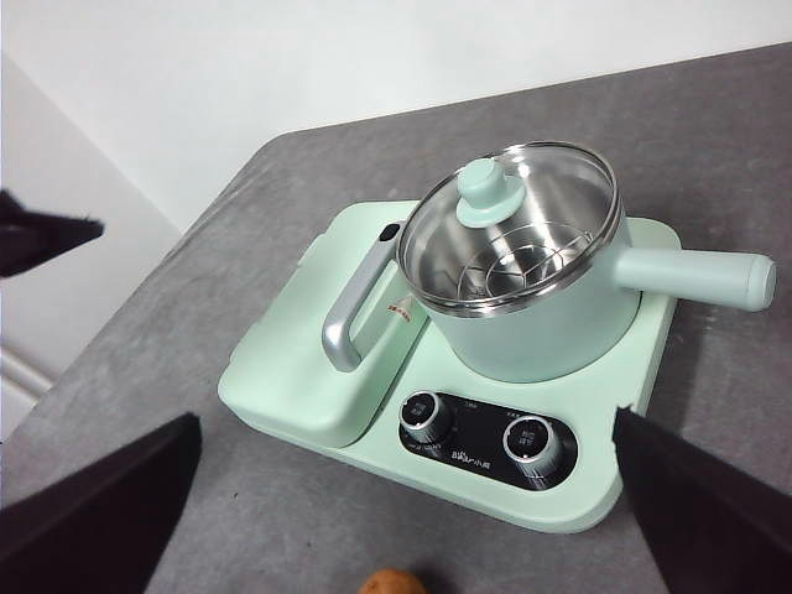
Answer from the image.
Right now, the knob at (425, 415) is 27.7 cm from the gripper tips.
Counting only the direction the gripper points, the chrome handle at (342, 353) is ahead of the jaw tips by 27.8 cm.
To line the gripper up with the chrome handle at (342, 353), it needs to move 4.9 cm to the left.
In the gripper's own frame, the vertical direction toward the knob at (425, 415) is down.
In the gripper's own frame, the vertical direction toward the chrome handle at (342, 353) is down.
